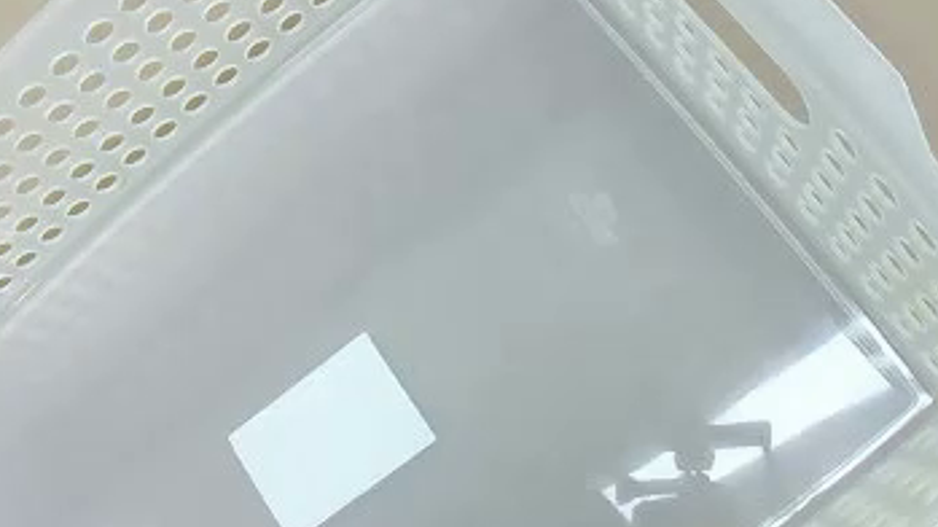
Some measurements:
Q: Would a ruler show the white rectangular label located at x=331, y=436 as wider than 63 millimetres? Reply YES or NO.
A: NO
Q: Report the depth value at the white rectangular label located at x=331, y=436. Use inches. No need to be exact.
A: 10 inches
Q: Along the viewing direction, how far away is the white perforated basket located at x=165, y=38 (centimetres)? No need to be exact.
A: 23 centimetres
